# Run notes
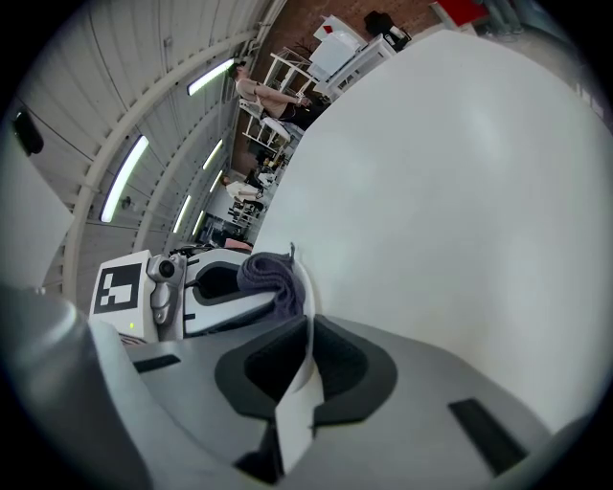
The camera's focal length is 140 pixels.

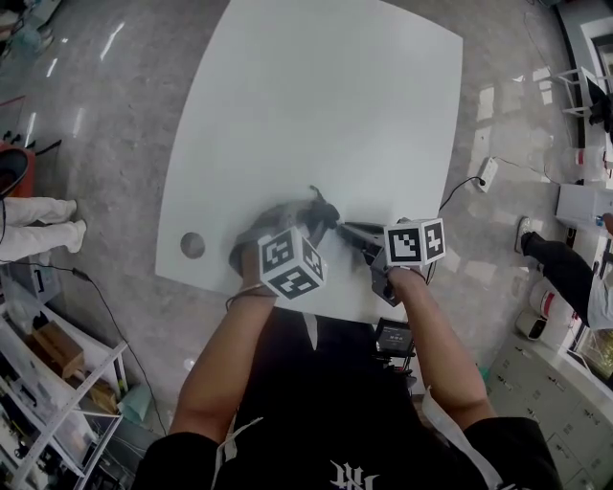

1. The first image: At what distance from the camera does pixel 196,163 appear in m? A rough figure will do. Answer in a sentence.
Looking through the camera, pixel 196,163 is about 3.51 m away.
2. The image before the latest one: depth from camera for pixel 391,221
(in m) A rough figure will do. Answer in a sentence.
Measured from the camera, pixel 391,221 is 0.10 m away.
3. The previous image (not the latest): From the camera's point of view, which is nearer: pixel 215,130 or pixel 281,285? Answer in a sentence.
Between pixel 281,285 and pixel 215,130, the nearer to the camera turns out to be pixel 281,285.
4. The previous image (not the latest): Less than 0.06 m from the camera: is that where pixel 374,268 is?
no
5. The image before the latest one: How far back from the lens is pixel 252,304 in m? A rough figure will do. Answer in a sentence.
The z-distance from the camera to pixel 252,304 is 0.13 m.
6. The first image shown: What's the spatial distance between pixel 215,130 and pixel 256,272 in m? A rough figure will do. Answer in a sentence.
The 3D distance between pixel 215,130 and pixel 256,272 comes to 5.61 m.
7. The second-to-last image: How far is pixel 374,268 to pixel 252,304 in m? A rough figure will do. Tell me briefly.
Straight-line distance, pixel 374,268 to pixel 252,304: 0.11 m.
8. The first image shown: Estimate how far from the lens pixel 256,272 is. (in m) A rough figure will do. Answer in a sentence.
Pixel 256,272 sits 0.13 m from the camera.
